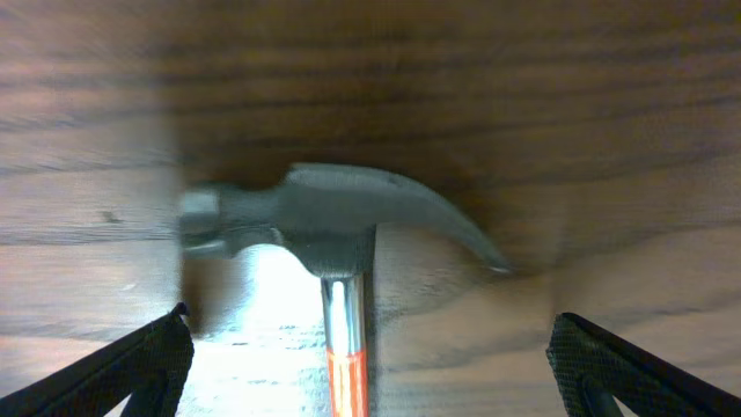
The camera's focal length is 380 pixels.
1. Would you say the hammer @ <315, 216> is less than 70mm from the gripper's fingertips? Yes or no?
Yes
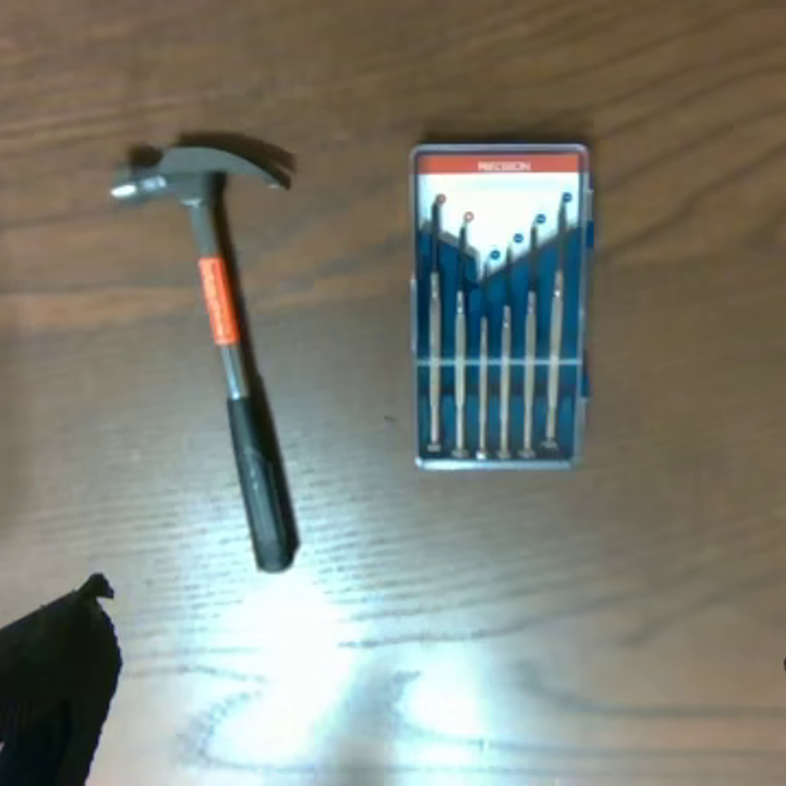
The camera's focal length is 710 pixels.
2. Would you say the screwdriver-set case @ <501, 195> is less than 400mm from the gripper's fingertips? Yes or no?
Yes
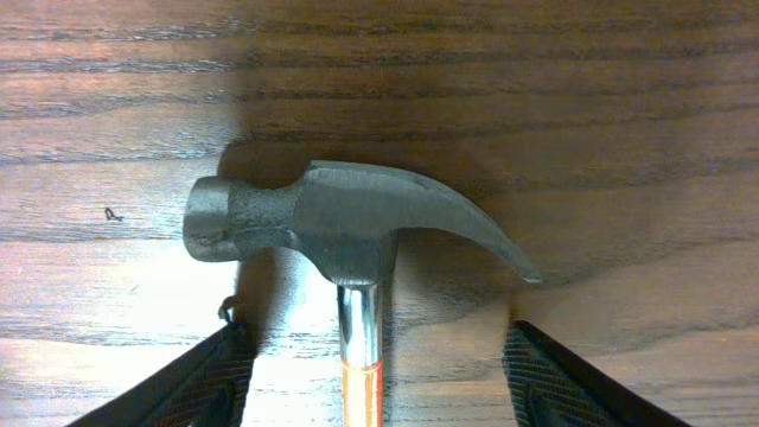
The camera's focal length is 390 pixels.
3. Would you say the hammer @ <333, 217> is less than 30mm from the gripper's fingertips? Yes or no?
No
